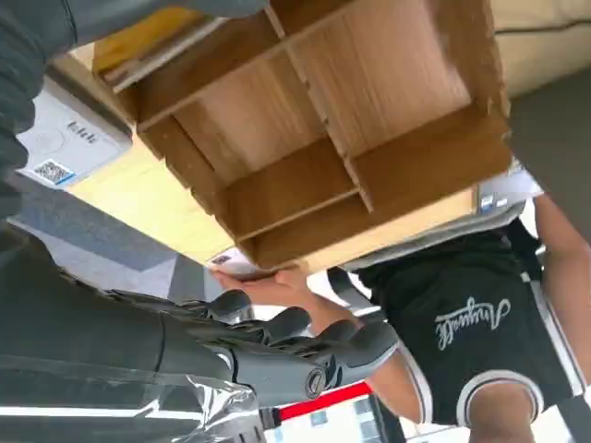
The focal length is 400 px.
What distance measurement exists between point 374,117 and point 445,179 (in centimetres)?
6.7

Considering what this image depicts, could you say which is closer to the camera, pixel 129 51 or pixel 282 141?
pixel 129 51

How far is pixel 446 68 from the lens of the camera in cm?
26.9

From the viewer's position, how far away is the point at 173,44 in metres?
0.200

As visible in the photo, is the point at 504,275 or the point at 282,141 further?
the point at 504,275

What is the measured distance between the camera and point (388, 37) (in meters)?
0.254

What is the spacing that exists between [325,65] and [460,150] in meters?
0.109

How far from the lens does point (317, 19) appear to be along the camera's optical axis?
202mm

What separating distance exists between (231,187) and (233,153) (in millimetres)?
29

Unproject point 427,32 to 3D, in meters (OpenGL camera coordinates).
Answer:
(0.083, 0.120, -0.253)

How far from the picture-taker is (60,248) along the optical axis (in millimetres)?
1825

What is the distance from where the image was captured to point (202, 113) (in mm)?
277

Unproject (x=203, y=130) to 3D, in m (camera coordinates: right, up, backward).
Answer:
(-0.066, 0.065, -0.287)

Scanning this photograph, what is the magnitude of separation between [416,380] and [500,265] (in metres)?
0.335

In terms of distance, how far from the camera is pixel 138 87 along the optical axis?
250 millimetres

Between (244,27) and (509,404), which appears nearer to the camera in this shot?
(244,27)

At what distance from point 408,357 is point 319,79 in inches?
32.47

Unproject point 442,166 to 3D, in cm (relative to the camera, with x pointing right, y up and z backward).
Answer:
(10.1, 3.8, -27.5)

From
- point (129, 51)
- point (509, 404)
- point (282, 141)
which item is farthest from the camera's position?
point (509, 404)

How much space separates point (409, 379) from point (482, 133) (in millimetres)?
775

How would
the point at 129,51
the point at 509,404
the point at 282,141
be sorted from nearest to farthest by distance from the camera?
1. the point at 129,51
2. the point at 282,141
3. the point at 509,404

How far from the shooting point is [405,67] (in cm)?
26.7

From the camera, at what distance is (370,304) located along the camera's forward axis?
1114 millimetres
